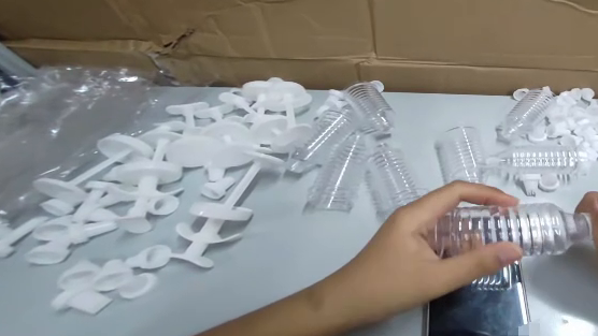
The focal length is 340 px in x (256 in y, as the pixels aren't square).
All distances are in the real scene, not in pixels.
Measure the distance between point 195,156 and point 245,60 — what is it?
189 millimetres

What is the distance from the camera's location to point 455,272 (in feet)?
0.598

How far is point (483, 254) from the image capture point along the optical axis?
177mm

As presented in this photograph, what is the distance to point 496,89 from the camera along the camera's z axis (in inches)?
15.73

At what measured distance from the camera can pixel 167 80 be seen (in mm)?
597

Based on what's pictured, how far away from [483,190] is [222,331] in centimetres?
18.3

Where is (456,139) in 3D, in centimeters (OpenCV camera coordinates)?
(15.8, -3.6, 34.4)

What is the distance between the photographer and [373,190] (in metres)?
0.350

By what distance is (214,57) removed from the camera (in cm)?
52.7

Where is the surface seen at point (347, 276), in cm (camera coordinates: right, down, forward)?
(2.9, 8.6, 22.7)

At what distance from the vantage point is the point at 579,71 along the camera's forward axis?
33.6 cm

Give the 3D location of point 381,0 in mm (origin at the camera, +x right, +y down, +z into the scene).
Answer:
(79, -256, 373)

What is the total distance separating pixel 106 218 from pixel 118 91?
0.229 metres

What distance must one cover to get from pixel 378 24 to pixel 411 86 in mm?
114

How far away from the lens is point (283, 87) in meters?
0.473

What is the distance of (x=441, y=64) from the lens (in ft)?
1.328
